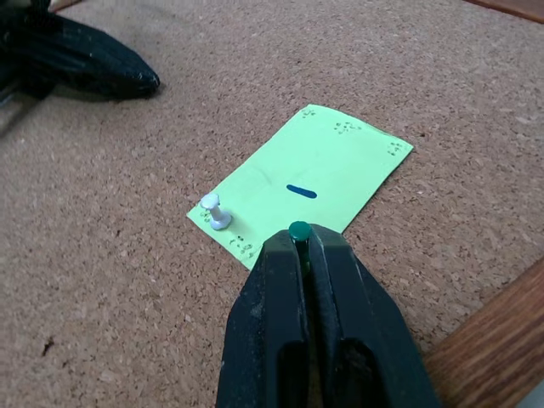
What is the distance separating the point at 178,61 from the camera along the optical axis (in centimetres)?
19.3

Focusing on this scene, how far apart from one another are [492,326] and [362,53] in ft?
0.447

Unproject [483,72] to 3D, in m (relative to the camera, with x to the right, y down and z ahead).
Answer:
(0.096, -0.059, 0.147)

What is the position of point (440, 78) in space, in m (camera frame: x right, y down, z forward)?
(0.078, -0.056, 0.148)

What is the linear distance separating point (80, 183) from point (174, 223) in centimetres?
5.5

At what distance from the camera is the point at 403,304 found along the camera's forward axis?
9.5 cm

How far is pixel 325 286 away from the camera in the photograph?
7.3cm

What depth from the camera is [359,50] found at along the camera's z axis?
6.69 inches

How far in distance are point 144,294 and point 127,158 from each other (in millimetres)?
68

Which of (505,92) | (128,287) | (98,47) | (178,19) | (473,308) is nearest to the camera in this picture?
(473,308)

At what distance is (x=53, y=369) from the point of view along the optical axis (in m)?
0.102

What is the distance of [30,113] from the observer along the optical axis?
18.8 centimetres

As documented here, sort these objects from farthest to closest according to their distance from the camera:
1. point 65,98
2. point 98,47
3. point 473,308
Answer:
point 65,98 > point 98,47 > point 473,308

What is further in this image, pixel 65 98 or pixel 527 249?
pixel 65 98

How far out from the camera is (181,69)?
0.616 feet

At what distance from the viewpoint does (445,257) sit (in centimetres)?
10.0

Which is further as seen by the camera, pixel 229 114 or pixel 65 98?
pixel 65 98

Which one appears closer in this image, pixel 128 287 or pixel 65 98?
pixel 128 287

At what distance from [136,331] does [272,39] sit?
0.165 meters

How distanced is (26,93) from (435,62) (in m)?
0.227

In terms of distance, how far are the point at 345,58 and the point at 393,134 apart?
6.0 cm

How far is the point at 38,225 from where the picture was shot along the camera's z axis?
0.137 m

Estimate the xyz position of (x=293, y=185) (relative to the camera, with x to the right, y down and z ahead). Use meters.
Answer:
(0.010, -0.007, 0.126)
